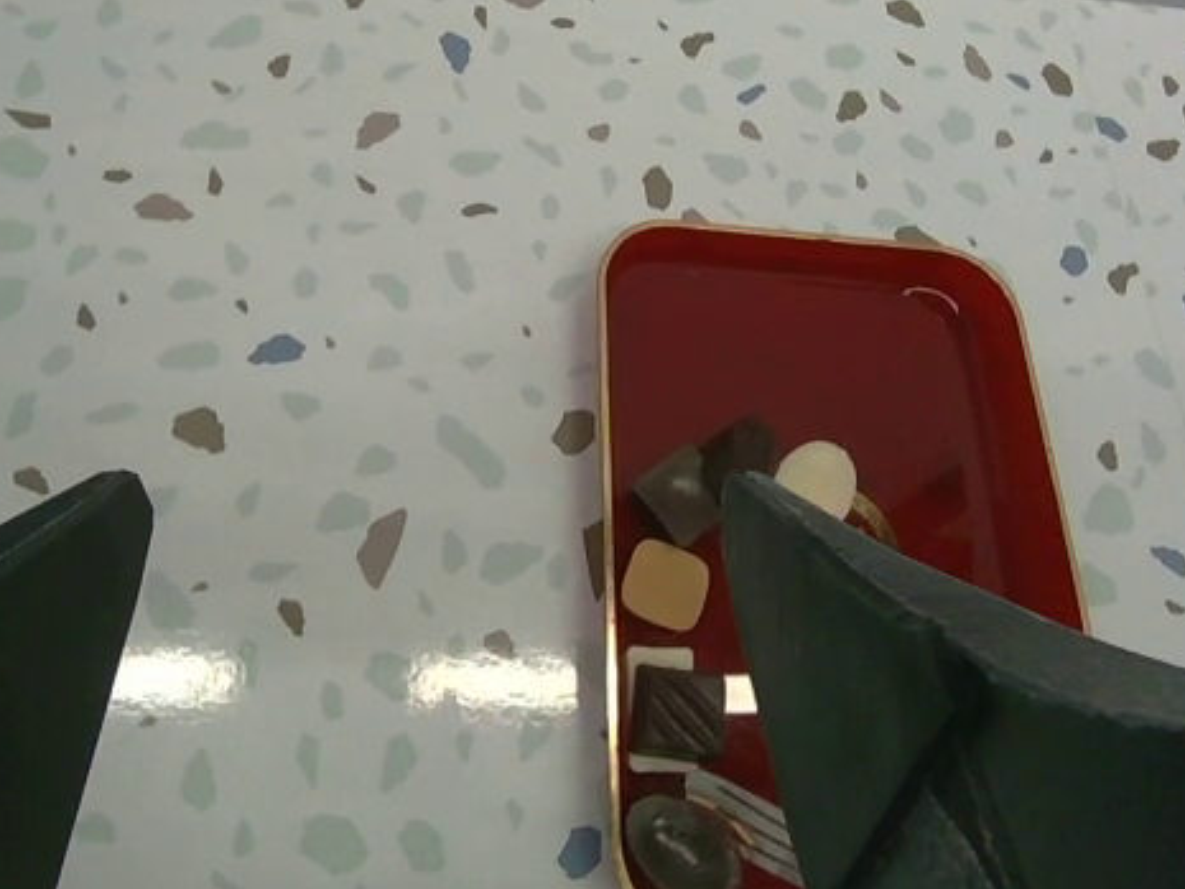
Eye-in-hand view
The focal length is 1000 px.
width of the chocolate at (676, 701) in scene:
2.7 centimetres.
